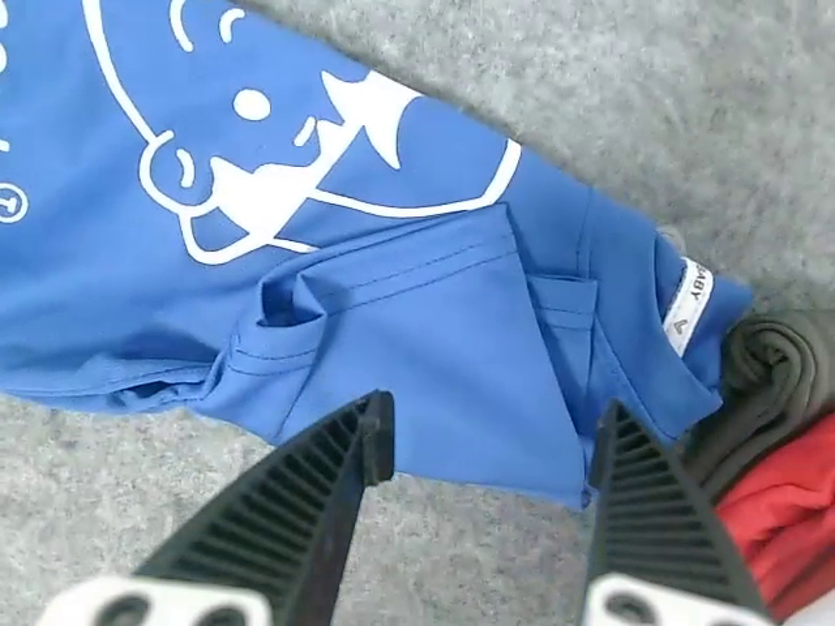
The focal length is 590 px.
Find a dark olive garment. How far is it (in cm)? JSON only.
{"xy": [770, 372], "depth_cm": 19.0}
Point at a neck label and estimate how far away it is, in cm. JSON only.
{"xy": [688, 303], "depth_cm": 19.8}
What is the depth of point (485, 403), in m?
0.21
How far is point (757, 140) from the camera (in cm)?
21.0
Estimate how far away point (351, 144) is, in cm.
19.9
